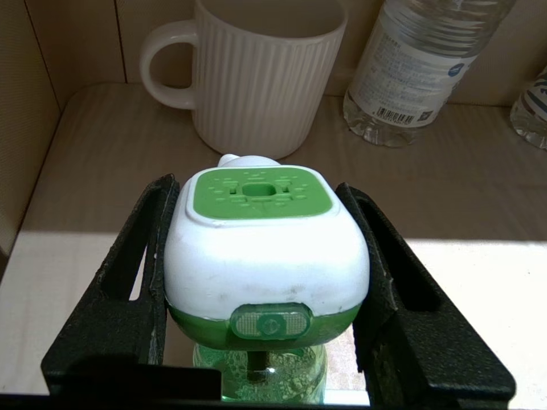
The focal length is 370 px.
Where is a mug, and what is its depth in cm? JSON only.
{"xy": [266, 41], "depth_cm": 20.0}
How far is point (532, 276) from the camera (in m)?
0.228
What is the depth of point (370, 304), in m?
0.078
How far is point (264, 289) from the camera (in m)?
0.072
